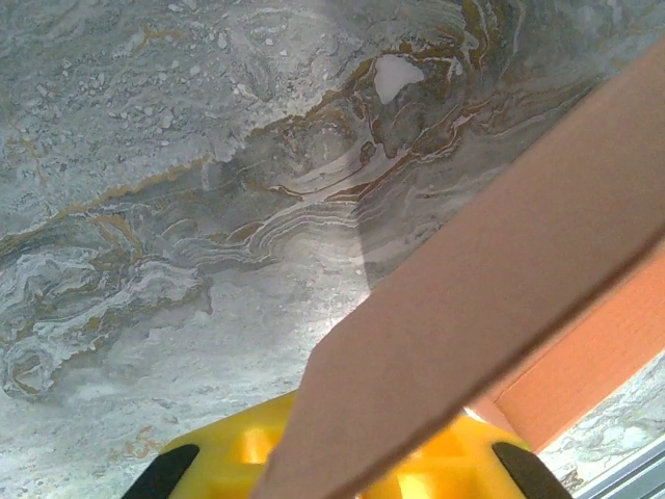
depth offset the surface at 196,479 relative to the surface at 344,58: -114mm
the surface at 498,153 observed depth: 193mm
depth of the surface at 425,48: 173mm
